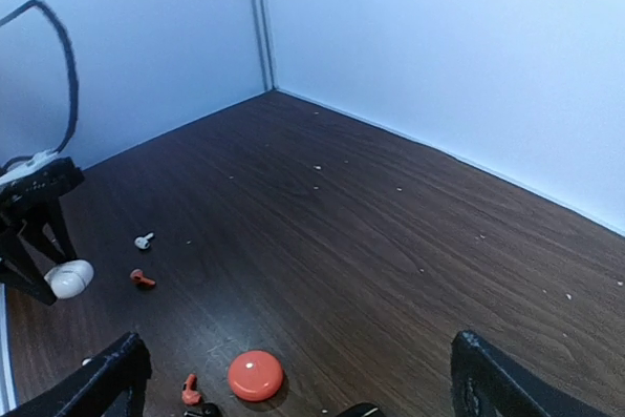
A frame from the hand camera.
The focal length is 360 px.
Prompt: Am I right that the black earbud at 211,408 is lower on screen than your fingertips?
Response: Yes

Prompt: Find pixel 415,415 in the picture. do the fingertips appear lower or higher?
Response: Higher

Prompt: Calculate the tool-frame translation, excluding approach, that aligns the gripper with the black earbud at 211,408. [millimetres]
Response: Left 74 mm; down 204 mm

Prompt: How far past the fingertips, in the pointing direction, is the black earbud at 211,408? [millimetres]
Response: About 88 mm

